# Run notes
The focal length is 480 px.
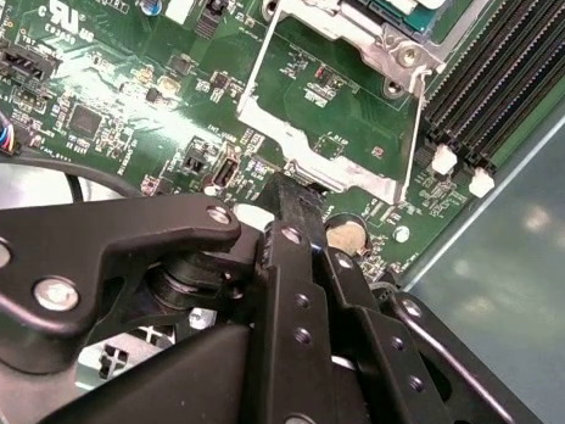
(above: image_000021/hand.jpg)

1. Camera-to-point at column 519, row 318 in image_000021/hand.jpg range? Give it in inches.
6.9
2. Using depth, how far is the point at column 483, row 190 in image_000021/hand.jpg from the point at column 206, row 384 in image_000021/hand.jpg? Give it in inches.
6.4
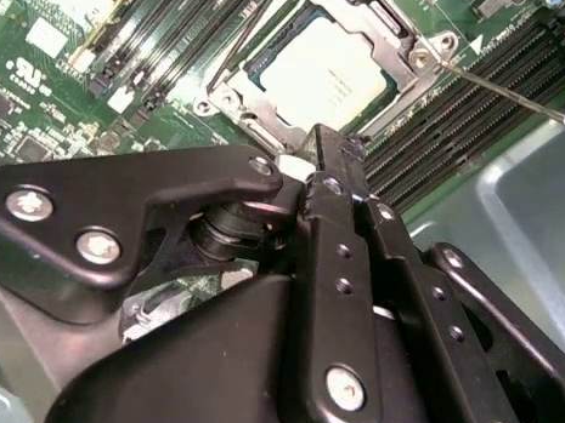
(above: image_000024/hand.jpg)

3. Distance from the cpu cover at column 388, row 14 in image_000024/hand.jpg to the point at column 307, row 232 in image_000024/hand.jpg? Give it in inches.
5.0
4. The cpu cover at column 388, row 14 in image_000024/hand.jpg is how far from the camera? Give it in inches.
7.4
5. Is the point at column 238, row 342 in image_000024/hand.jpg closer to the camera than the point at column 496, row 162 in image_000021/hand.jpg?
Yes.
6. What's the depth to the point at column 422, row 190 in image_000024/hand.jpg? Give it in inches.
9.4
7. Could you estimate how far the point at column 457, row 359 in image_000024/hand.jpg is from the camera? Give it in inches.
3.1
